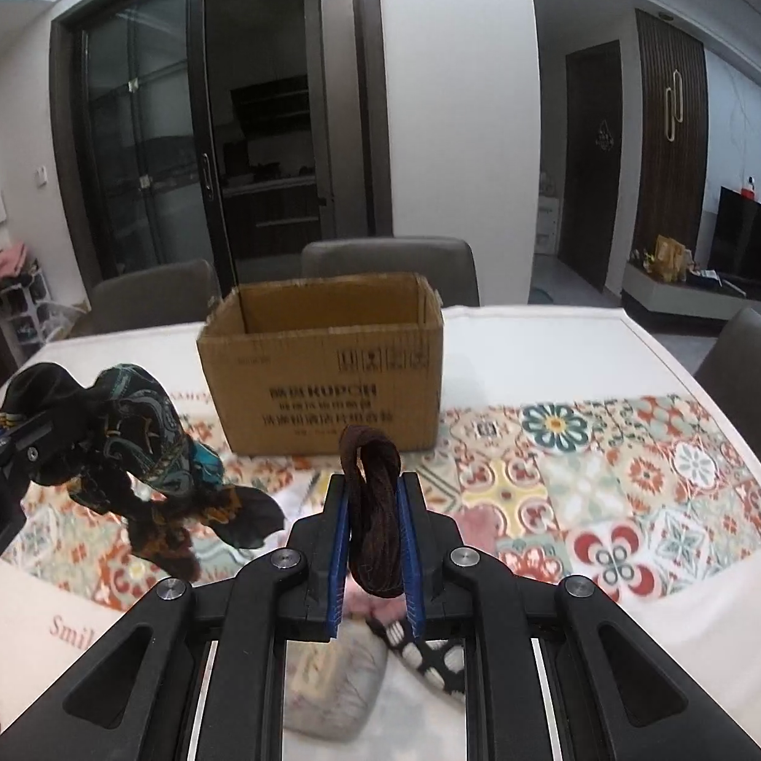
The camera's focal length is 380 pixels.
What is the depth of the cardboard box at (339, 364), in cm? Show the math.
Physical size ~ 22.7 cm
Opposite edges: (203, 372), (442, 359)
Size in the image = sqrt((442 - 203)**2 + (372 - 359)**2) = 239 px
Distance from the camera = focal length * physical size / size in the image = 380 * 22.7 / 239 = 36.1 cm
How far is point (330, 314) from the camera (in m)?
0.465
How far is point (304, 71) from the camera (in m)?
2.456
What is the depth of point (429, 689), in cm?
20.9
